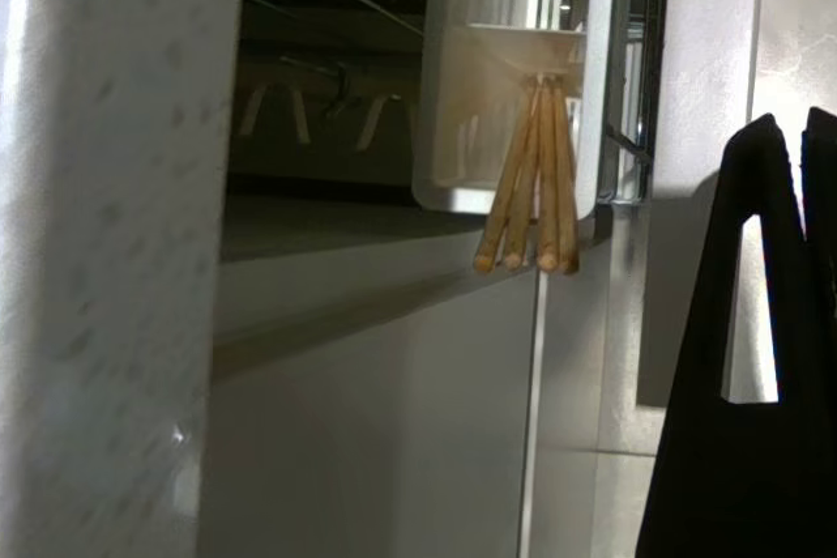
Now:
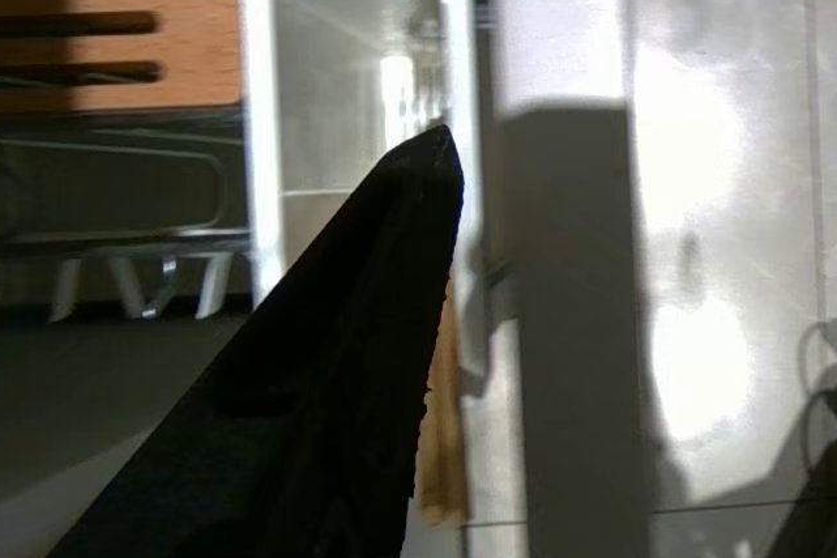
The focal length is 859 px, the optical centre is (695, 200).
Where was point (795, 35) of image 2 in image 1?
out of view
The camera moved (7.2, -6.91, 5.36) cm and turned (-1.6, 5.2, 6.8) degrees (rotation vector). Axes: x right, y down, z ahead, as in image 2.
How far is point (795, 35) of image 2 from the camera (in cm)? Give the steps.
Same point in image 1: out of view, so can't triangulate
Depth ≈ 89.2 cm
